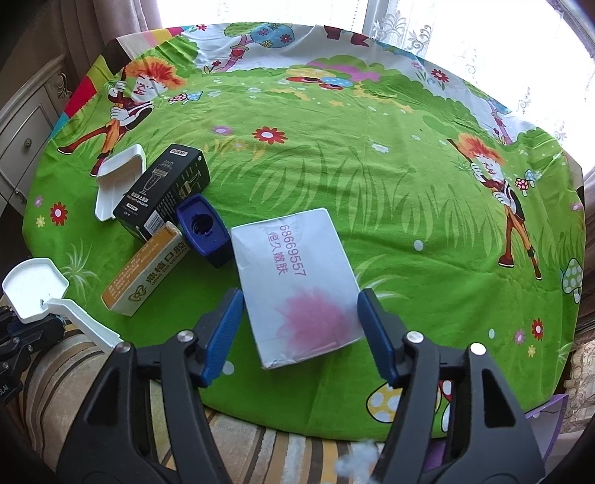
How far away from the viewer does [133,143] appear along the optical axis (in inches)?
9.05

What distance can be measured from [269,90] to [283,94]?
0.085 ft

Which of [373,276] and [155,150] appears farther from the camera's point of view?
[155,150]

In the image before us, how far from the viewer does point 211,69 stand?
350mm

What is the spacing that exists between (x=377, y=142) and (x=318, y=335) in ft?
0.744

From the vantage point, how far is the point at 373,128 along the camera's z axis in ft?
0.871

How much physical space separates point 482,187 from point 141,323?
409mm

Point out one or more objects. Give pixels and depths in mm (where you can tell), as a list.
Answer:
- orange-and-white carton (147, 275): 132 mm
- black box (163, 191): 145 mm
- green cartoon cloth (372, 168): 225 mm
- purple bag (547, 420)
- cabinet (22, 141)
- white plastic holder (115, 178): 184 mm

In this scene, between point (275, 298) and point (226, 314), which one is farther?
point (275, 298)

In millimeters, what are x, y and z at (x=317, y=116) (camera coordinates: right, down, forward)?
(21, -148, 268)

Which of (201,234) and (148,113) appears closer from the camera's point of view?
(201,234)

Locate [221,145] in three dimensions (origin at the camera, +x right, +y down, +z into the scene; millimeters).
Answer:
(-87, -94, 228)

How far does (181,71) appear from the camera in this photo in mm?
324

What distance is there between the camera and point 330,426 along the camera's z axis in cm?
11.3

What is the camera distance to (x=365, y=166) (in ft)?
0.740

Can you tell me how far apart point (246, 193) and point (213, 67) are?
1.171 ft

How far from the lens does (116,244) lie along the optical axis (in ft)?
0.533

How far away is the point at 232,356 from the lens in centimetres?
13.4
